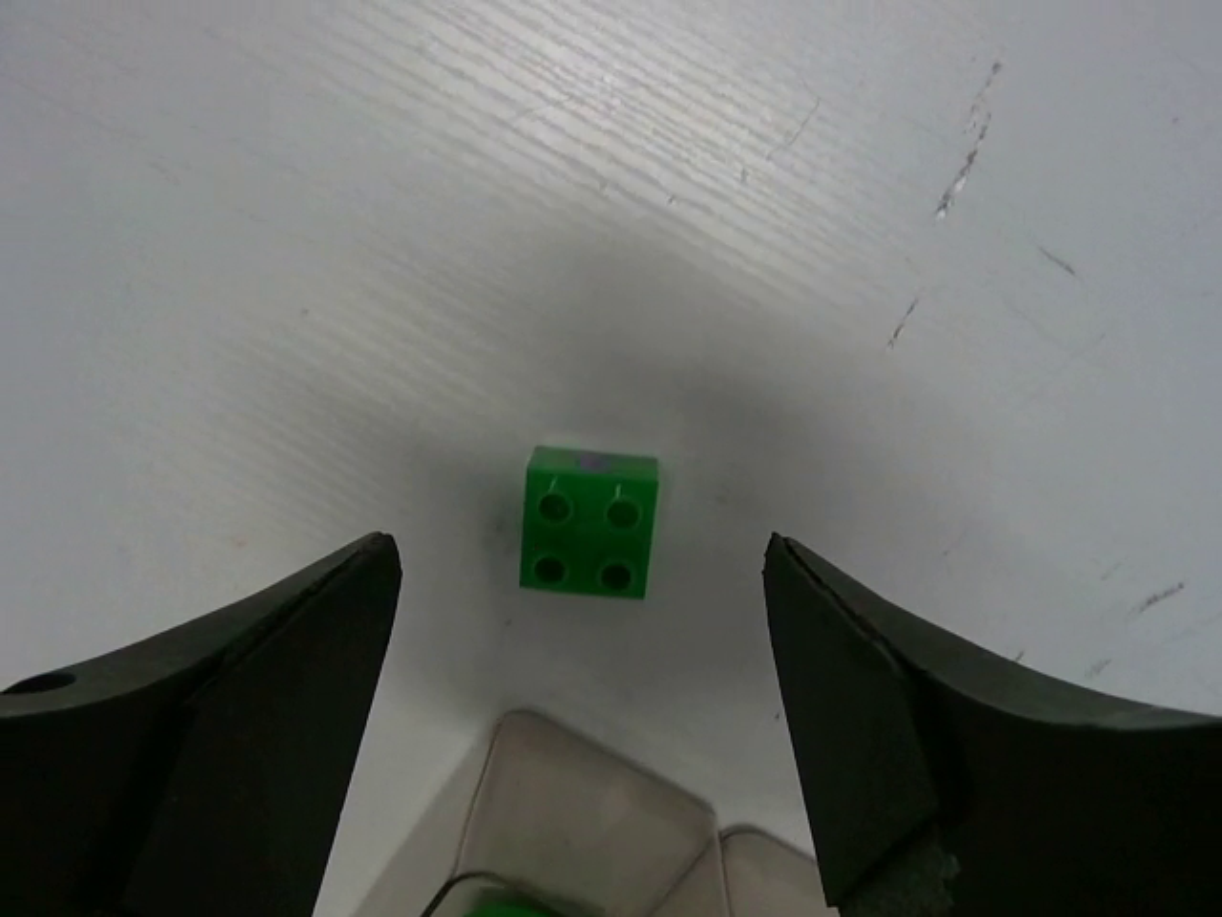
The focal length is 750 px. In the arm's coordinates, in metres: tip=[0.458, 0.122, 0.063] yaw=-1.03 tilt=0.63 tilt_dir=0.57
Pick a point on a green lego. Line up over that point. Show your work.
Green lego: pixel (592, 501)
Going straight down, the gripper lands at: (587, 509)
Offset right in the image: about 0.001 m
Offset up in the image: about 0.002 m
Image right, in the arm's axes = (cos(yaw), sin(yaw)) = (cos(-1.03), sin(-1.03)) = (0.515, -0.857)
Image up, in the arm's axes = (-sin(yaw), cos(yaw)) = (0.857, 0.515)
Move = offset right * image right + offset up * image up = 0.001 * (0.515, -0.857) + 0.002 * (0.857, 0.515) = (0.002, 0.000) m
New position = tip + move = (0.458, 0.122) + (0.002, 0.000) = (0.460, 0.122) m
Distance to move = sqrt(0.002^2 + 0.000^2) = 0.002 m
Lined up already (within 0.02 m)? 0.002 < 0.02, so yes
